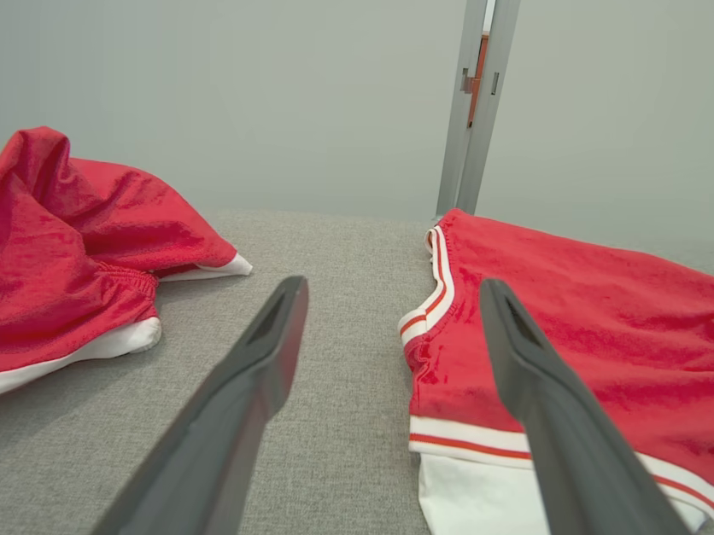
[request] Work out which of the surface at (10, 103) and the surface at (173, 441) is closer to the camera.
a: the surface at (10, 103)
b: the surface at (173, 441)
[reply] b: the surface at (173, 441)
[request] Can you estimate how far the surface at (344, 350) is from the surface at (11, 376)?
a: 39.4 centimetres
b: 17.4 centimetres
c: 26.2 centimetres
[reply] b: 17.4 centimetres
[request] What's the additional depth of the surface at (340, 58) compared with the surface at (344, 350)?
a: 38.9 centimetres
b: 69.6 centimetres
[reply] a: 38.9 centimetres
